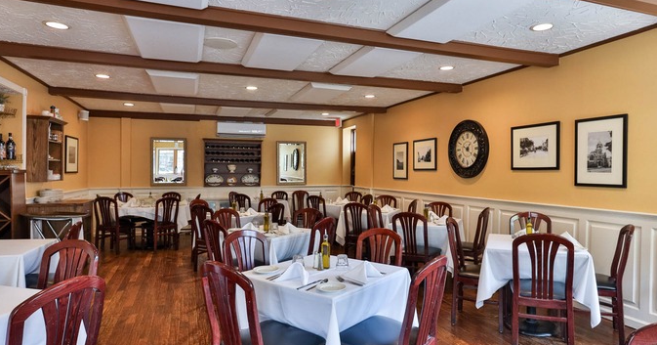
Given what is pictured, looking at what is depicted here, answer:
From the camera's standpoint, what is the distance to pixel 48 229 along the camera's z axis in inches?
205

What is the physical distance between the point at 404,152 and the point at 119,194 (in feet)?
18.5

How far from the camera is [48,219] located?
5.04 meters

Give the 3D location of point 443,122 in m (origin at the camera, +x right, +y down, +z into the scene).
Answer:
(1.83, -0.79, 6.39)

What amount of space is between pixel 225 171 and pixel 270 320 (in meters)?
7.56

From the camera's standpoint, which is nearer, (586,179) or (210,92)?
(586,179)

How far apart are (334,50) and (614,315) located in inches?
140

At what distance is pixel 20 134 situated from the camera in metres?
5.23

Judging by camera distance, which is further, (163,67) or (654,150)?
(163,67)

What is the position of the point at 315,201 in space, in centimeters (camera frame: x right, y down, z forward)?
(-24, 57, 793)

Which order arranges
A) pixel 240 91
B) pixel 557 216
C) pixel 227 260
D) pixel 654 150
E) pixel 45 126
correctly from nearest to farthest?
1. pixel 227 260
2. pixel 654 150
3. pixel 557 216
4. pixel 45 126
5. pixel 240 91

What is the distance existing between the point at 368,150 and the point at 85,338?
7283 millimetres

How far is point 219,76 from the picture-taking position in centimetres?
565

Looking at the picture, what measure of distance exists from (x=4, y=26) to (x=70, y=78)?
2.09 meters

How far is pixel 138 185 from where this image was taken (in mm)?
9051

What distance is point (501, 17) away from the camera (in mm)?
3341

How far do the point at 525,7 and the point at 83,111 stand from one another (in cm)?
779

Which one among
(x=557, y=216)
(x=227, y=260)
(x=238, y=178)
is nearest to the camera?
(x=227, y=260)

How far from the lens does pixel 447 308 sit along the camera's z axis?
409 centimetres

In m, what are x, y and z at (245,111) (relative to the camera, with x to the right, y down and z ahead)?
(-1.79, -1.31, 8.95)

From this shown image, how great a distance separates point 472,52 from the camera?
411 cm

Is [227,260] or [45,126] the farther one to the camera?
[45,126]

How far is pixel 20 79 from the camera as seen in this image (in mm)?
5383
